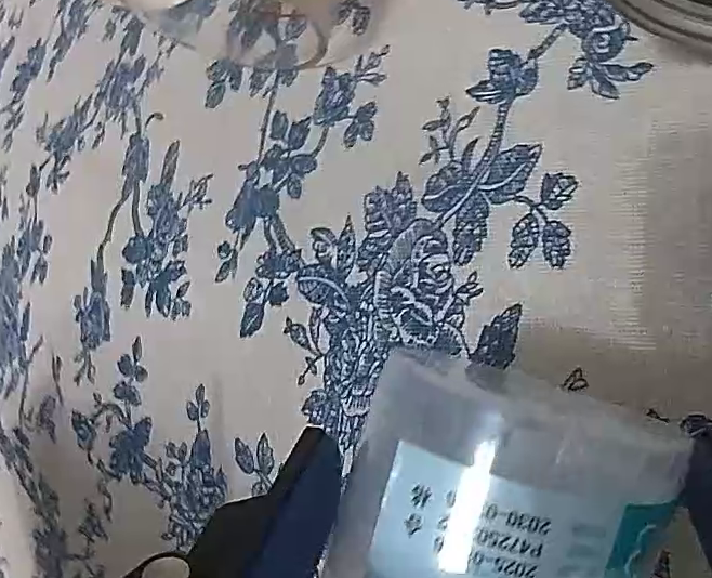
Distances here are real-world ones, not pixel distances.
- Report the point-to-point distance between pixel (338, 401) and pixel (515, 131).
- Around 8.0 centimetres.
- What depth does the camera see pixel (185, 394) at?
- Around 20.5 centimetres.
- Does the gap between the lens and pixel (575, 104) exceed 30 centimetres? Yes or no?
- No.
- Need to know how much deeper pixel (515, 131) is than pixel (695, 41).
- Around 3.5 centimetres.
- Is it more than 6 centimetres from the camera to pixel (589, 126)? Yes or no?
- Yes.
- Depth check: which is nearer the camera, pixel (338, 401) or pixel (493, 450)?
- Pixel (493, 450).
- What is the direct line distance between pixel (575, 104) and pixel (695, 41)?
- Around 3.3 centimetres.
